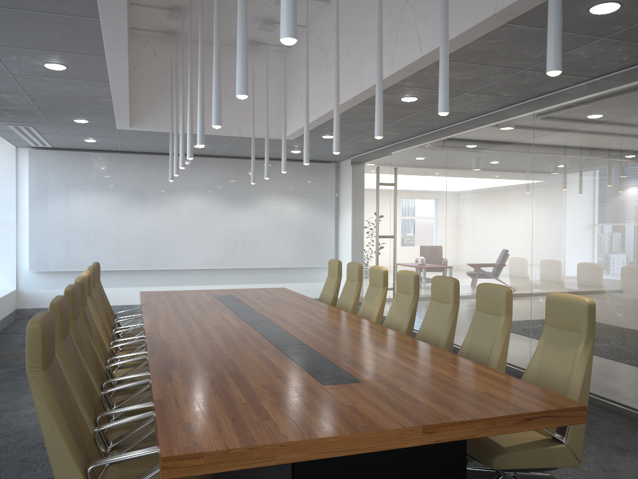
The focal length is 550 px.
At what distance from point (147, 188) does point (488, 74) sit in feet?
27.0

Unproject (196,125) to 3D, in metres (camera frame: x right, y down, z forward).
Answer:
(-2.06, -1.91, 9.28)

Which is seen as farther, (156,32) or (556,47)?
(156,32)

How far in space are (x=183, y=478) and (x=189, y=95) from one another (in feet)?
13.6

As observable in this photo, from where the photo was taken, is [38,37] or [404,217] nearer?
[38,37]

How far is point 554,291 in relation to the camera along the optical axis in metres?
6.54

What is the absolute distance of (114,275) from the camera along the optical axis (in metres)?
11.9

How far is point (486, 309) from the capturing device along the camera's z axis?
192 inches

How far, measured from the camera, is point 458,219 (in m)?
8.45

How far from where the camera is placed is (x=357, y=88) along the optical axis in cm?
663

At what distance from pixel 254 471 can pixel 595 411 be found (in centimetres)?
369

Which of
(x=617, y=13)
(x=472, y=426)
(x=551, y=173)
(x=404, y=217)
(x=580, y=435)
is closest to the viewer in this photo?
(x=472, y=426)

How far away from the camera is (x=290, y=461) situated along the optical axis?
2544 mm

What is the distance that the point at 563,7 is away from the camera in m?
4.04

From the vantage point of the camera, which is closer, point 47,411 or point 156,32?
point 47,411

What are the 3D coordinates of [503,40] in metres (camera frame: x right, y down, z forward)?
(1.58, -1.71, 4.74)

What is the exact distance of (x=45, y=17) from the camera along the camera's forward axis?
430cm

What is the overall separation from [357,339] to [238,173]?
27.1ft

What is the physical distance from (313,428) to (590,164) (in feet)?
15.7

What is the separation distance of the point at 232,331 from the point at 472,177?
4559 mm

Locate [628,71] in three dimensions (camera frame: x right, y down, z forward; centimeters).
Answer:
(310, -168, 553)

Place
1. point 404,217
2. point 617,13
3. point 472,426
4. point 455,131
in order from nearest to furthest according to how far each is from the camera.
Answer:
1. point 472,426
2. point 617,13
3. point 455,131
4. point 404,217

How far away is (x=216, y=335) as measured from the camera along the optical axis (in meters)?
5.03
